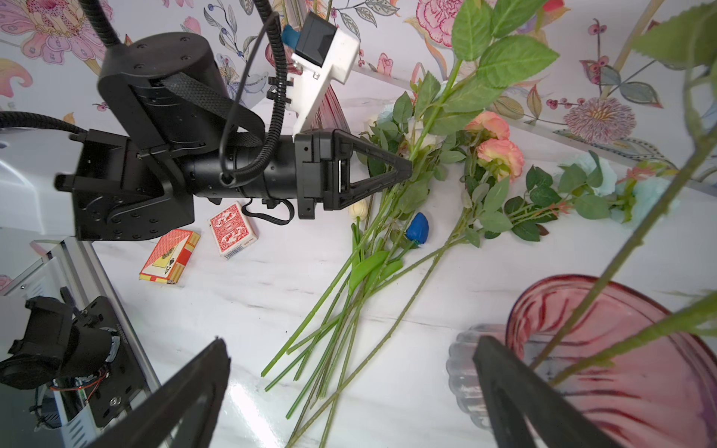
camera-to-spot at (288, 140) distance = 20.8 centimeters
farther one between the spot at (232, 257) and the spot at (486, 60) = the spot at (232, 257)
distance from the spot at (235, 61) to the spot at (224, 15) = 9.3 centimeters
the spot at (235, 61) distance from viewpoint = 66.7 centimeters
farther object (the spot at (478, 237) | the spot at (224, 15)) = the spot at (224, 15)
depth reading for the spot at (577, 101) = 42.9 centimeters
